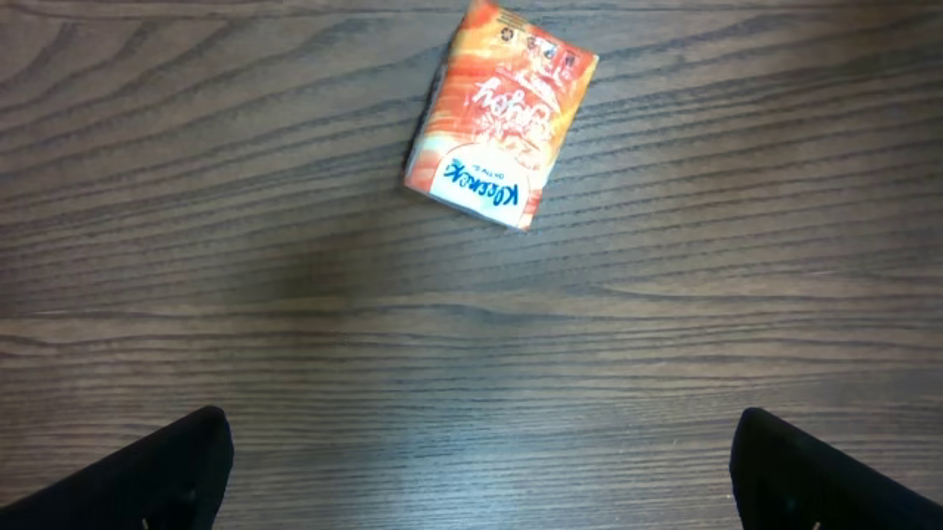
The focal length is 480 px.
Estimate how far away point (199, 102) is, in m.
0.201
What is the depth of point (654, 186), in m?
0.220
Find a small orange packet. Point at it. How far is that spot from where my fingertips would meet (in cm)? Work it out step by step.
Where the fingertips would meet: pixel (467, 435), depth ≈ 9.5 cm
Small orange packet: pixel (509, 87), depth ≈ 17.9 cm
Forward = object depth − fingertip depth = 17.9 − 9.5 = 8.4 cm
Right of the fingertips ≈ 1.4 cm
Down from the fingertips ≈ -10.1 cm
Distance = √(forward² + right² + down²) = √(8.4² + 1.4² + (-10.1)²) = 13.2 cm
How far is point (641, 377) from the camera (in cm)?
23.5
